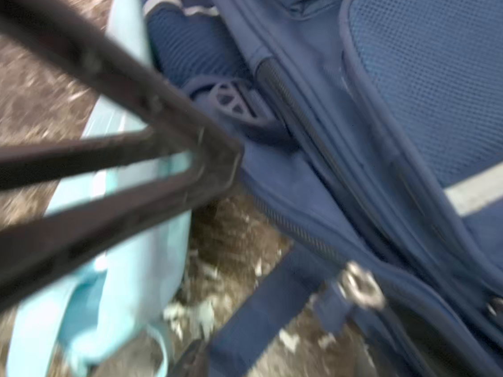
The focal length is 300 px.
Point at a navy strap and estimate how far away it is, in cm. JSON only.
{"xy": [277, 301], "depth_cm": 16.2}
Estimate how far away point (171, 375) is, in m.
0.075
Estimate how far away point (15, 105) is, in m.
0.274
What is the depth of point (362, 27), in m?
0.126
